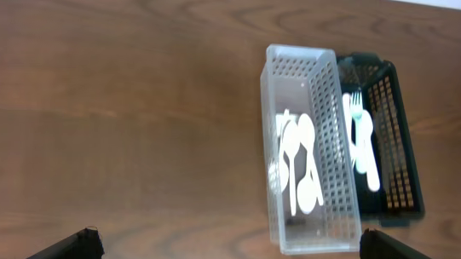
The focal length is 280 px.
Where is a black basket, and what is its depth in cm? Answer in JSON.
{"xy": [393, 205], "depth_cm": 50.0}
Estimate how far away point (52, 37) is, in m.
0.51
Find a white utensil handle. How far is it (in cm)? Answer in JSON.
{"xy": [372, 176], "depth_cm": 52.9}
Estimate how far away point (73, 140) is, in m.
0.47
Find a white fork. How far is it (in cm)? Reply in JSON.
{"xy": [357, 108], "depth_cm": 55.3}
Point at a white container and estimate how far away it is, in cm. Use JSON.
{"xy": [300, 87], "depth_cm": 57.2}
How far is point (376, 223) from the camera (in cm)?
45.1
